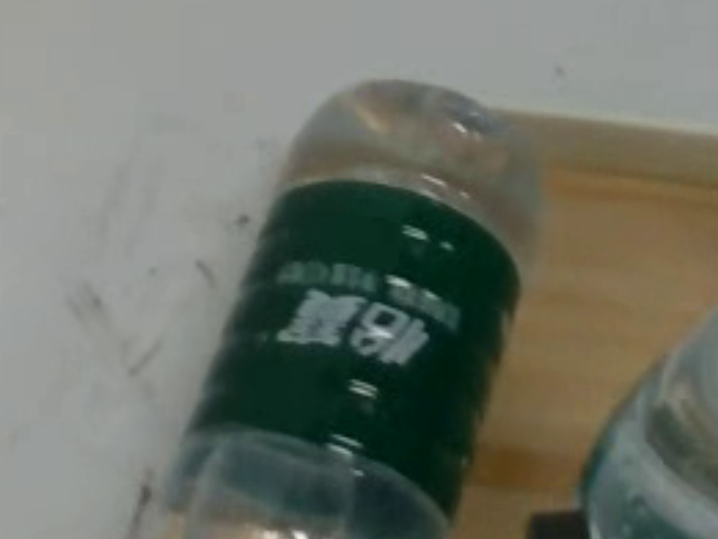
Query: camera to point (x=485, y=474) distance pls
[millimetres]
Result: It's roughly 387 millimetres from the lens.
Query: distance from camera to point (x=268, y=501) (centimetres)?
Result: That's 33.3 centimetres.
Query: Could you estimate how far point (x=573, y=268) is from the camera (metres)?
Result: Looks like 0.412 metres.
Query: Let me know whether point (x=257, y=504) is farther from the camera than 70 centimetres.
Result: no
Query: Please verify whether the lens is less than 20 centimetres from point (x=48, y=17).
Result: no
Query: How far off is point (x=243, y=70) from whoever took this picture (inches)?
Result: Depth: 18.0 inches.
